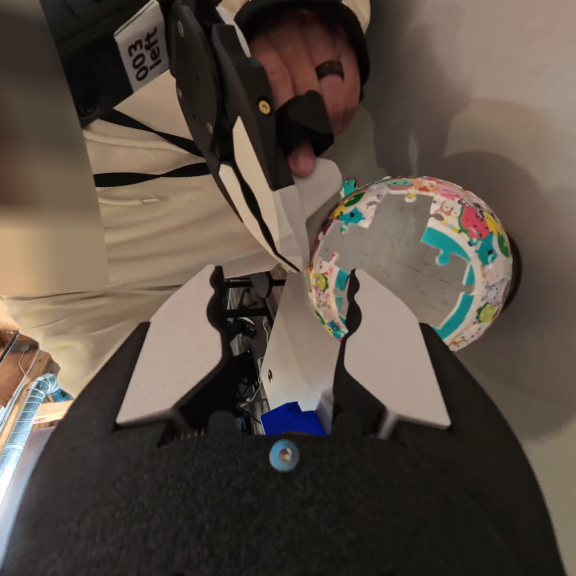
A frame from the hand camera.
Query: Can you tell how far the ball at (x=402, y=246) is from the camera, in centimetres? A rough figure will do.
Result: 12 centimetres
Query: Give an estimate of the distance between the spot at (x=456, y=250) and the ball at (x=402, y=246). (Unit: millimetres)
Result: 24 millimetres
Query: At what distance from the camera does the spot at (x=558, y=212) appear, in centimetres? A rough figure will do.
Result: 15 centimetres
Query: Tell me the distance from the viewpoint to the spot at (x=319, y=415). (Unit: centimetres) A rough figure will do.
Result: 41 centimetres
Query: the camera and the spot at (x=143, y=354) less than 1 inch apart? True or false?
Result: False
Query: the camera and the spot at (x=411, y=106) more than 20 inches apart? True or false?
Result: False
